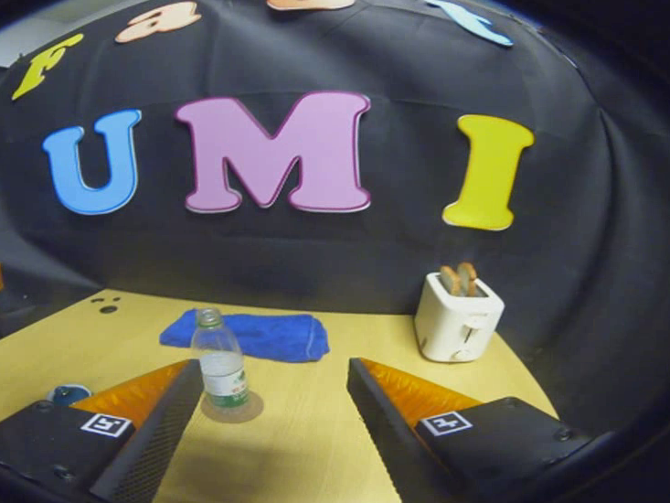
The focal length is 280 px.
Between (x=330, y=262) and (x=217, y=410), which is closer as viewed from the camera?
(x=217, y=410)

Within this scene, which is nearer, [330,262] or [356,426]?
[356,426]

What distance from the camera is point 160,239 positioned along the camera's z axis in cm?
56.4

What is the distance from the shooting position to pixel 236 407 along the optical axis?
31.4cm

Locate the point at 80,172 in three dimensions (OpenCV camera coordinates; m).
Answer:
(-0.597, -0.251, 0.424)

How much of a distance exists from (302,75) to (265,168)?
238 millimetres

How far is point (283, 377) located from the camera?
44.6 cm

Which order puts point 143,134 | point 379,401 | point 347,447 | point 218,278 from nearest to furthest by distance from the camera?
point 379,401 → point 347,447 → point 143,134 → point 218,278

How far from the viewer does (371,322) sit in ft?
2.183

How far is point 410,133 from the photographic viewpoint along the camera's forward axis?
1.554ft

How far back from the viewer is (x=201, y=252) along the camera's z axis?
588 millimetres

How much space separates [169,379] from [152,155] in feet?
1.877

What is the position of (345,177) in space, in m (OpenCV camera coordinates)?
(0.027, -0.161, 0.521)

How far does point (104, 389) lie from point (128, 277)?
413 mm

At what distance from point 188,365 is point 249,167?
1.551ft

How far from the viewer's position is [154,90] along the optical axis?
391 millimetres

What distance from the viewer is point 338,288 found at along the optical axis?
2.122 feet
